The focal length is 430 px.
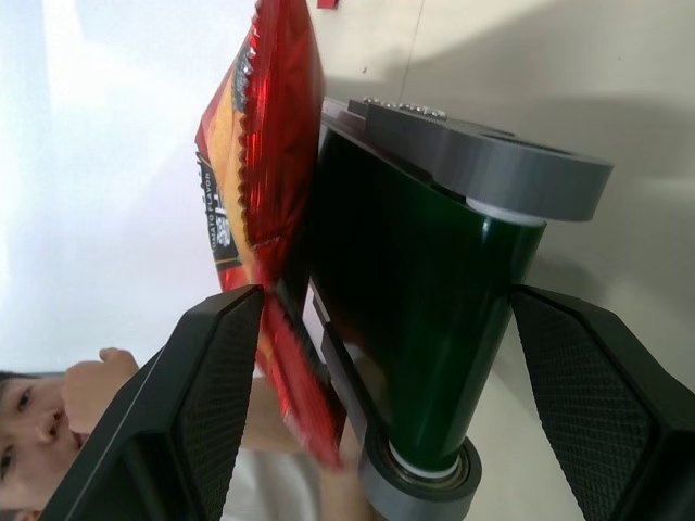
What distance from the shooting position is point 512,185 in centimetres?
7.4

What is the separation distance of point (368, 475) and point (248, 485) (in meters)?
0.596

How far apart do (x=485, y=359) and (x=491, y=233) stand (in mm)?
32

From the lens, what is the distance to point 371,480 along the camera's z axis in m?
0.108

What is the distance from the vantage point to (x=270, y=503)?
23.72 inches

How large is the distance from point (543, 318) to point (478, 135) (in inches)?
1.53

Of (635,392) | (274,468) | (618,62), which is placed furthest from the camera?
(274,468)

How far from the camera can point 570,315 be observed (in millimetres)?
78

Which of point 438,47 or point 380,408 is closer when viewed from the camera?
point 380,408

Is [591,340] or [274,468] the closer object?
[591,340]

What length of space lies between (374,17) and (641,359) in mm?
356

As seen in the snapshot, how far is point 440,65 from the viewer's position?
0.804 ft

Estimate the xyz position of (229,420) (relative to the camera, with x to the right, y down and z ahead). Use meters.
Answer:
(-0.022, 0.029, 0.079)

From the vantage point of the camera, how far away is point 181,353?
2.73 inches

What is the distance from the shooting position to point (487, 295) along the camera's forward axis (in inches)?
3.42

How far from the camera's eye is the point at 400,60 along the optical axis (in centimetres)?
29.8

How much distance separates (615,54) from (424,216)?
99 millimetres

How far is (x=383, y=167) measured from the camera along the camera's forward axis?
0.107 m

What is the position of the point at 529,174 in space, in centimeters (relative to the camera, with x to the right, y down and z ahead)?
(3.1, -1.5, 7.2)

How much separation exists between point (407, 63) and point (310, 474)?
53.8cm

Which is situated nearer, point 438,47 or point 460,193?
point 460,193

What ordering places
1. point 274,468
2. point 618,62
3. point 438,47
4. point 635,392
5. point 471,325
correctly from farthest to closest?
point 274,468, point 438,47, point 618,62, point 471,325, point 635,392

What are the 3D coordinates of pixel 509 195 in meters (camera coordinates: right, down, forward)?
(0.028, -0.012, 0.074)
